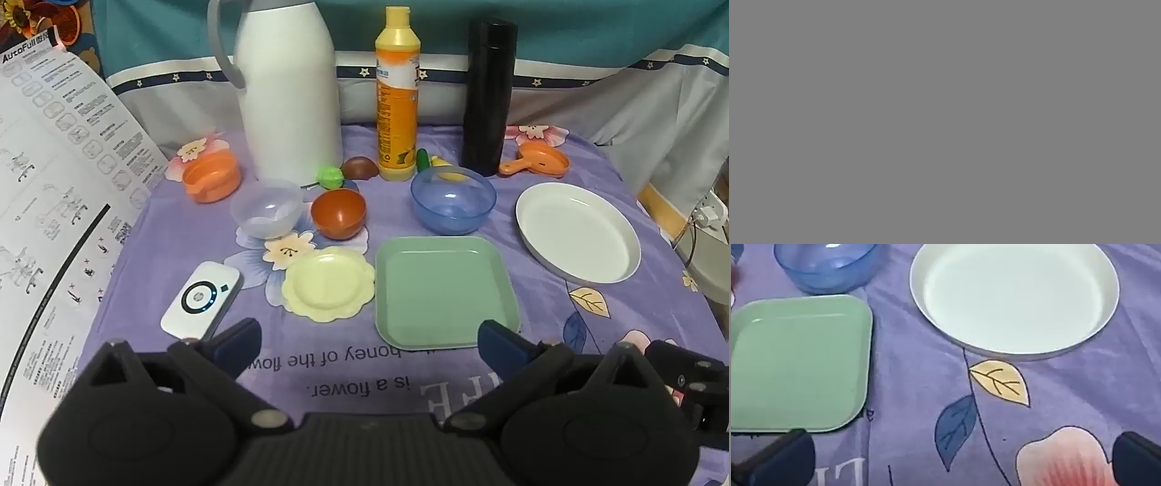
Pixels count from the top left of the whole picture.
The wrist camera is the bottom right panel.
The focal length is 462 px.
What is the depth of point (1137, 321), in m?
0.40
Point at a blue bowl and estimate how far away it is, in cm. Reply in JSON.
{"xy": [828, 249], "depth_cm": 47.1}
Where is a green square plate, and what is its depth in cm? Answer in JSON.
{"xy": [793, 364], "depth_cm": 36.5}
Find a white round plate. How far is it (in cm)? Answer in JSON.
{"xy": [1013, 283], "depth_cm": 42.6}
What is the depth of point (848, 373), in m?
0.36
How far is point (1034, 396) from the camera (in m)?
0.34
